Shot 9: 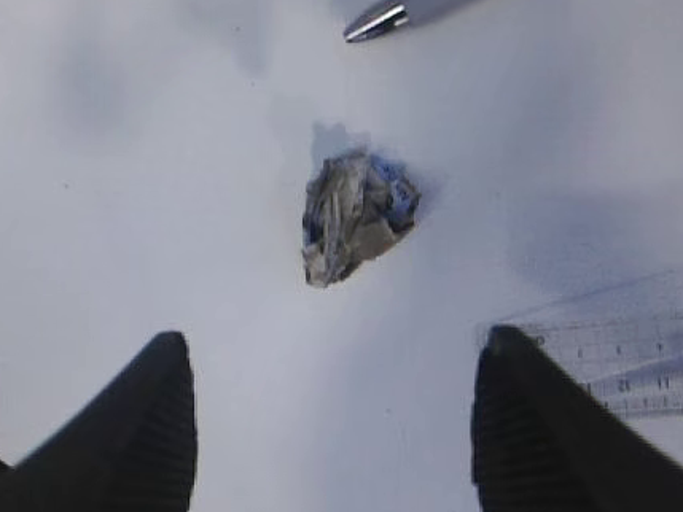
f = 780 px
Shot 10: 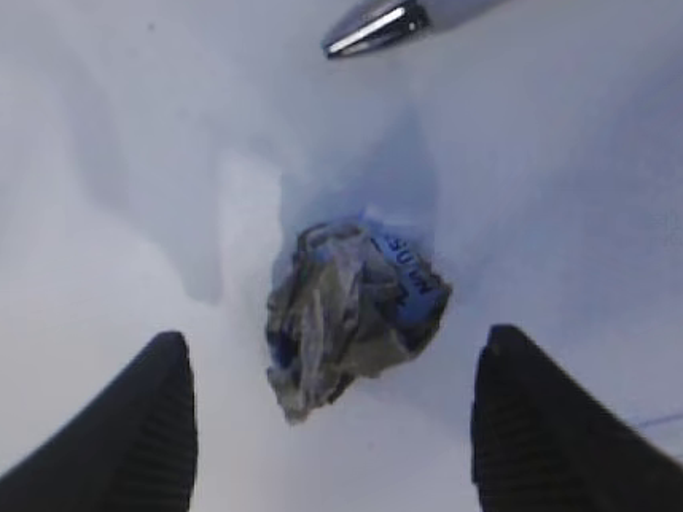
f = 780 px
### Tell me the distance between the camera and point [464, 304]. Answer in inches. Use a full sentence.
The camera depth at point [464, 304] is 5.5 inches.

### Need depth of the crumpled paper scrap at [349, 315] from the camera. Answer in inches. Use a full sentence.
From where the picture was taken, the crumpled paper scrap at [349, 315] is about 5.0 inches away.

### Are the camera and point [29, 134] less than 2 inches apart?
no

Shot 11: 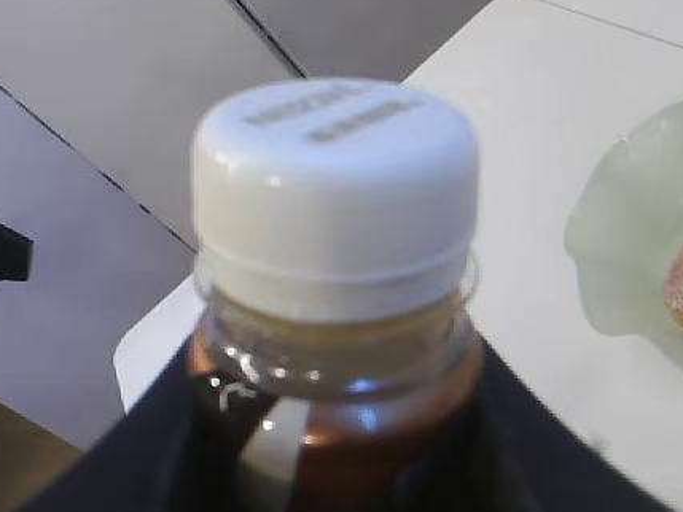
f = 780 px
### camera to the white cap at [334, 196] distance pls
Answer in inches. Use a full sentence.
Relative to the camera, the white cap at [334, 196] sits at a depth of 3.0 inches.

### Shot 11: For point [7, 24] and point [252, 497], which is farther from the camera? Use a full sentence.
Of point [7, 24] and point [252, 497], the one sitting further away is point [7, 24].

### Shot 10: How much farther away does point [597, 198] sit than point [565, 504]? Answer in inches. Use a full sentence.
The distance from the camera to point [597, 198] exceeds that to point [565, 504] by 1.8 inches.

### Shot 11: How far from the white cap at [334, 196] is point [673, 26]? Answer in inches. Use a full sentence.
The white cap at [334, 196] lies at a distance from point [673, 26] of about 27.6 inches.

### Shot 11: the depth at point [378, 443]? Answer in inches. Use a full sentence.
The distance between the lens and point [378, 443] is 3.3 inches.

